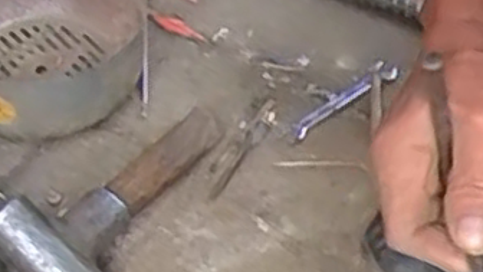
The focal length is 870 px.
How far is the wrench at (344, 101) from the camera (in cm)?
68.4
